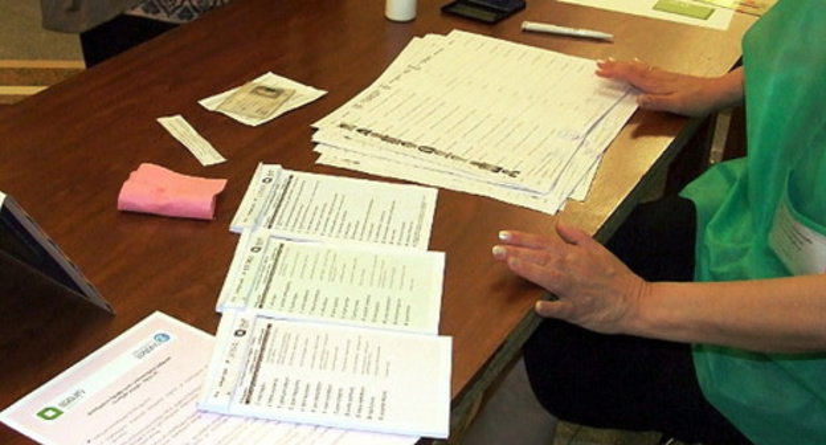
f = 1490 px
1. Depth estimate for the pink cloth, please. Tell me briefly.
The pink cloth is at a depth of 1.65 meters.
2. Depth estimate for the ballpoint pen, please. Tell me briefly.
The ballpoint pen is at a depth of 2.16 meters.
3. Depth estimate for the spot at pixel (481,190), please. Tell me briefly.
The spot at pixel (481,190) is at a depth of 1.73 meters.
4. Depth estimate for the white paper form with logo at (328,375), please. Tell me briefly.
The white paper form with logo at (328,375) is at a depth of 1.45 meters.
5. Depth estimate for the spot at pixel (694,330), please. Tell me briefly.
The spot at pixel (694,330) is at a depth of 1.62 meters.
